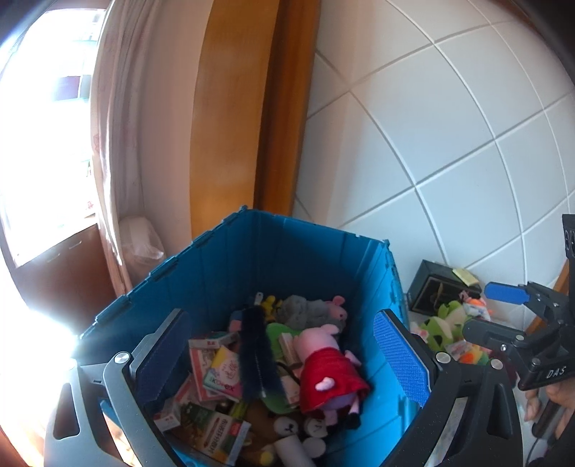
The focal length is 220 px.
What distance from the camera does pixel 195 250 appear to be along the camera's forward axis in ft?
1.328

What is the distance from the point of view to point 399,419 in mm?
162

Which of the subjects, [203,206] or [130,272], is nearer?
[203,206]

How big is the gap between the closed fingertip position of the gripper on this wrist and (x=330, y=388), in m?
0.221

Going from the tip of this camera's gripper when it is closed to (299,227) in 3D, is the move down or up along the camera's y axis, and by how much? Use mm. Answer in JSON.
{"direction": "up", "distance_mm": 84}

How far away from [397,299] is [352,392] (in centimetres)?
17.1

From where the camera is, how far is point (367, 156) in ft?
2.346

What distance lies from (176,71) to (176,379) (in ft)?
4.445

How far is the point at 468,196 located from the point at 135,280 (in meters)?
1.706

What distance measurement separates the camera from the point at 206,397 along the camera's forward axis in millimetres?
325

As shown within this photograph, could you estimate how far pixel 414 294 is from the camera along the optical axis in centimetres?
76.2

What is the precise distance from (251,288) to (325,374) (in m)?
0.456

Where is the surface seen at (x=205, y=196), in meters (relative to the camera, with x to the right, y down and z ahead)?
(-0.311, -0.197, 0.836)

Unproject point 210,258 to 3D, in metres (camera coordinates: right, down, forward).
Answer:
(-0.156, 0.028, 0.458)

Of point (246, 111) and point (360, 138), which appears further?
point (360, 138)

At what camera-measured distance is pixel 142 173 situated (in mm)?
1160

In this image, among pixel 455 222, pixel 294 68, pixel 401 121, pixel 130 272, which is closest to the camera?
pixel 294 68

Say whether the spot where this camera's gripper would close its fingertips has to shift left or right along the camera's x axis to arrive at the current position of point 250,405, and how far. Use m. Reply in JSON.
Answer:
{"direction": "left", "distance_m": 0.062}

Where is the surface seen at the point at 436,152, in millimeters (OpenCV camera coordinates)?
(550, -334, 608)

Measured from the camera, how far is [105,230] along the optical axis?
934 mm

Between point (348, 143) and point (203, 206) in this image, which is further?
point (203, 206)

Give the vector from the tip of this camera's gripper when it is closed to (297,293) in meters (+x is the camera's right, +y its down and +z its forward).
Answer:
(0.043, 0.114, 0.550)

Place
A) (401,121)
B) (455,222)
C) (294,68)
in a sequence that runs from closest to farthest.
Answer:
(294,68), (401,121), (455,222)

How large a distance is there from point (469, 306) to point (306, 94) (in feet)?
2.995

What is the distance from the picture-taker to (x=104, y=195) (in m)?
0.841

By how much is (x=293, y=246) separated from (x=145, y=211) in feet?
3.875

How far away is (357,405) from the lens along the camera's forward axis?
0.268 m
